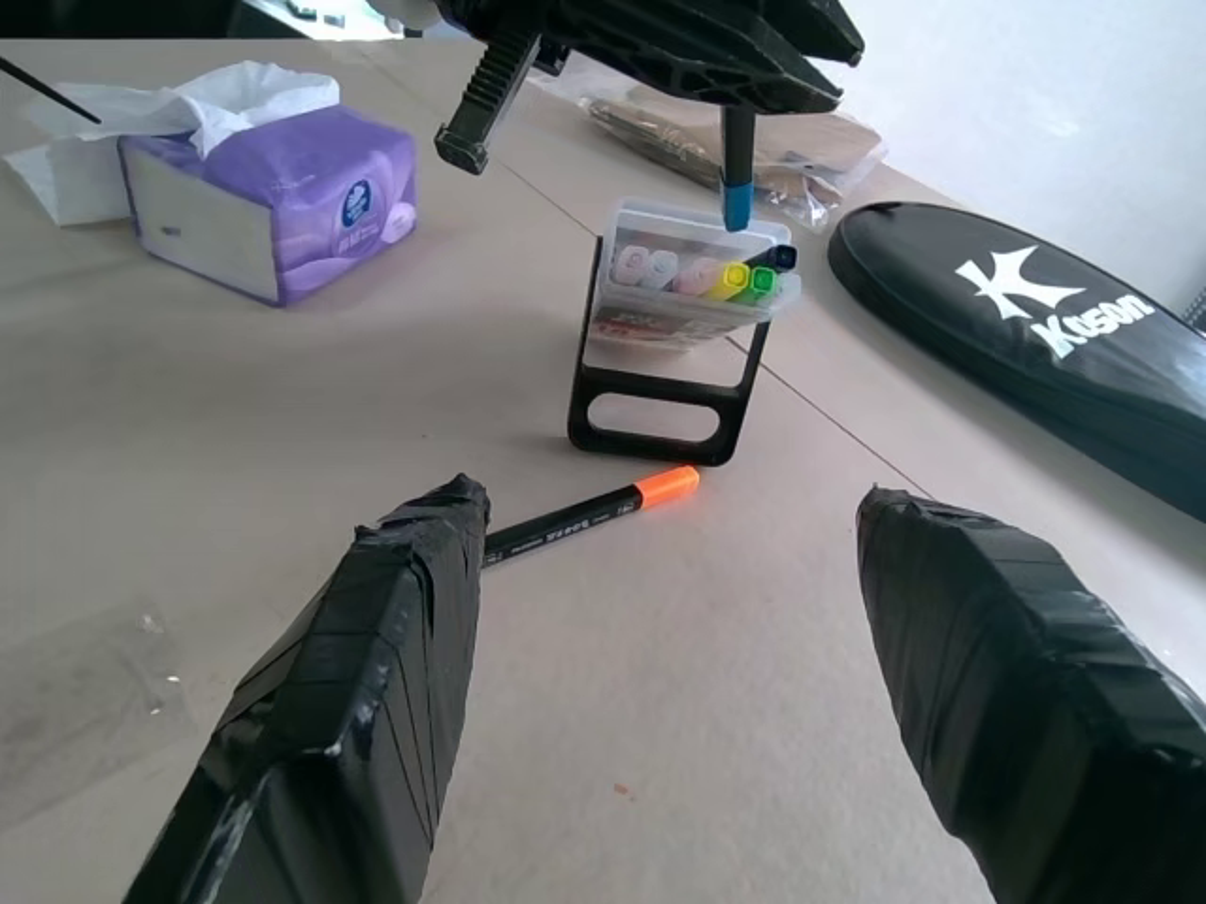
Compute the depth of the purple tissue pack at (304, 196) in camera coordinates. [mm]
327
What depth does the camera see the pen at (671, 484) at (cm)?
29
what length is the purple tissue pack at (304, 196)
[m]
0.13
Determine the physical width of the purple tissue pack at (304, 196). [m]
0.09
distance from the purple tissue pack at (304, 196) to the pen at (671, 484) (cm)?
21
